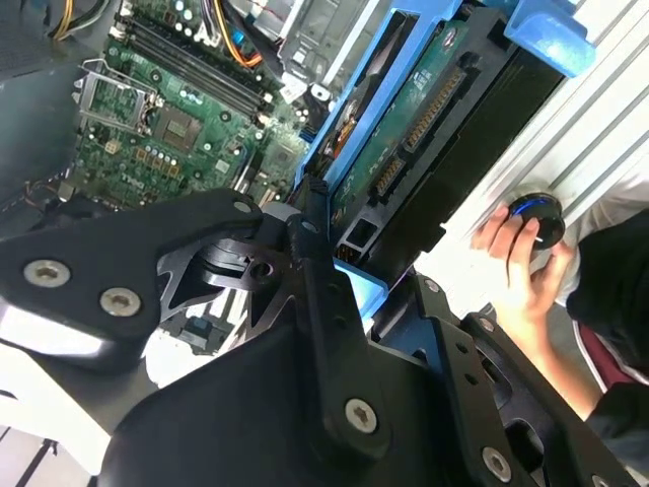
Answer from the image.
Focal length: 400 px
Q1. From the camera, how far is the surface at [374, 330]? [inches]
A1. 5 inches.

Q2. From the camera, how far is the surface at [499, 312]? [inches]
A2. 21 inches.

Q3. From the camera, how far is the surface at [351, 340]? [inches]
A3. 3 inches.

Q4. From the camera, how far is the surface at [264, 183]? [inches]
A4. 18 inches.

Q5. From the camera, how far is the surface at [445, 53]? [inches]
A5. 4 inches.

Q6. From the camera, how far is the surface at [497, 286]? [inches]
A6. 18 inches.

